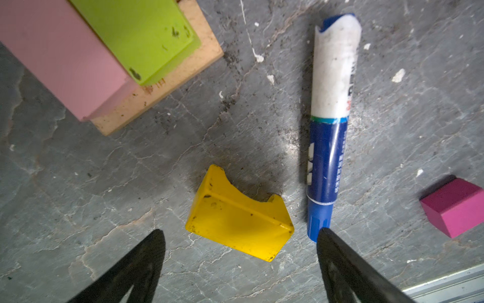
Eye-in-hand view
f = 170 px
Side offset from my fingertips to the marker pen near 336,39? 4 centimetres right
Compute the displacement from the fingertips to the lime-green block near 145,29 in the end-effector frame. 3 centimetres left, 9 centimetres up, 1 centimetre forward
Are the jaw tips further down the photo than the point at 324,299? no
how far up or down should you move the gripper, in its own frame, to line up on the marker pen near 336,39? 9 centimetres up
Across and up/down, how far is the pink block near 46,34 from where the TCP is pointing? 7 centimetres left, 9 centimetres up
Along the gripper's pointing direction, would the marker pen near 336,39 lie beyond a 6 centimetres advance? no
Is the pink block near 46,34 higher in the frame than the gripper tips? yes
